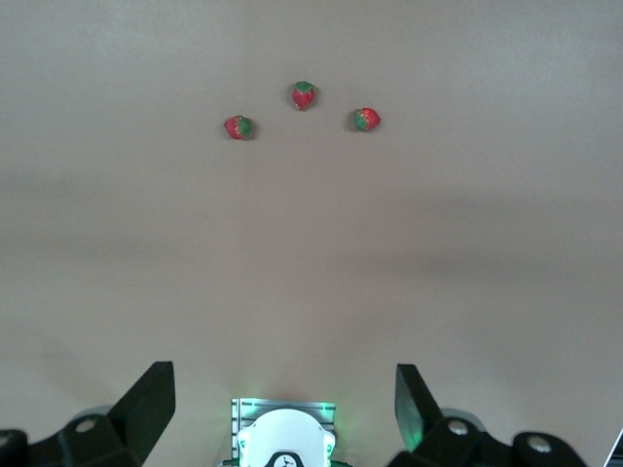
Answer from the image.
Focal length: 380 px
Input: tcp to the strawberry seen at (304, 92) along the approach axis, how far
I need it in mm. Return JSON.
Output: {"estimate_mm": 355}
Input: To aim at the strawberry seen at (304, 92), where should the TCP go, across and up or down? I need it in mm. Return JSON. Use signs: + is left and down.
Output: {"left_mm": -1, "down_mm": -206}
